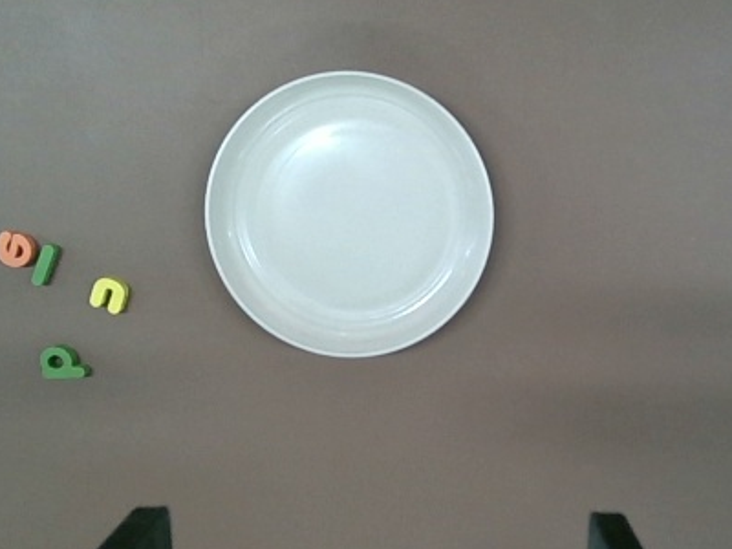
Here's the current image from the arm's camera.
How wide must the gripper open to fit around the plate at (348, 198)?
approx. 198 mm
